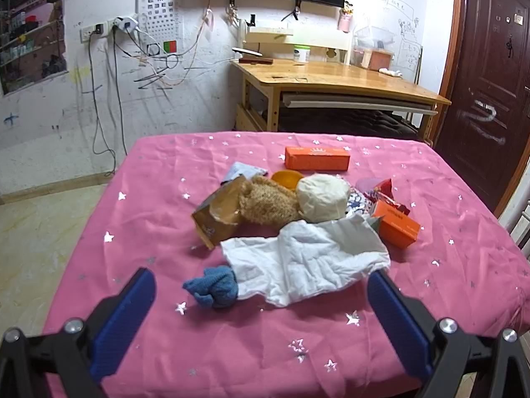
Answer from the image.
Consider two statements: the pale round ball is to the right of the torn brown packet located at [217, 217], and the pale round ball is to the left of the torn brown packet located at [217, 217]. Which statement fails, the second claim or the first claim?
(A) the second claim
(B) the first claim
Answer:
A
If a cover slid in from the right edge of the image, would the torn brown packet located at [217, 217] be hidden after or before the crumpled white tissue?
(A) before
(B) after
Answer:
B
